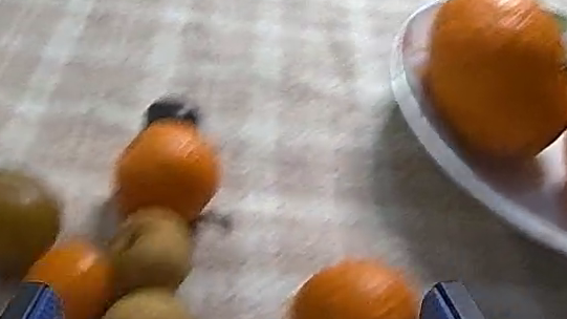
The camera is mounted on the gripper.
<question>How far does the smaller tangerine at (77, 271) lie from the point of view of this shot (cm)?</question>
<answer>18.2</answer>
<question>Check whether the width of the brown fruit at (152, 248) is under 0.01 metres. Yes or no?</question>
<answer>no</answer>
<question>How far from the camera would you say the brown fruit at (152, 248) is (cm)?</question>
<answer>18.7</answer>
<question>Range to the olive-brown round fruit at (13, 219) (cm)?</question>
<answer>18.5</answer>
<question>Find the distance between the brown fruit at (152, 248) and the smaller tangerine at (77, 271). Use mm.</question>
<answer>24</answer>
